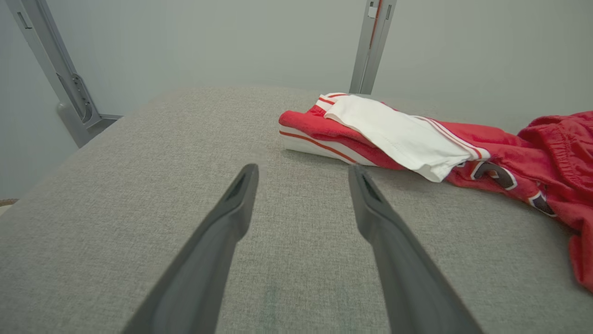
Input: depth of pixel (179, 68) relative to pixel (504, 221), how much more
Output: 53.8 cm.
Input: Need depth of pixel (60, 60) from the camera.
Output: 73.3 cm.
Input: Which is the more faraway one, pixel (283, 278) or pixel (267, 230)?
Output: Pixel (267, 230).
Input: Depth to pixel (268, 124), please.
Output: 30.6 cm.
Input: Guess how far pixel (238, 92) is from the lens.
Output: 40.5 cm.
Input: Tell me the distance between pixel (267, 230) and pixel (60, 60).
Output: 104.3 cm.
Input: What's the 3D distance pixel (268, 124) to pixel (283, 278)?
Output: 19.9 cm.
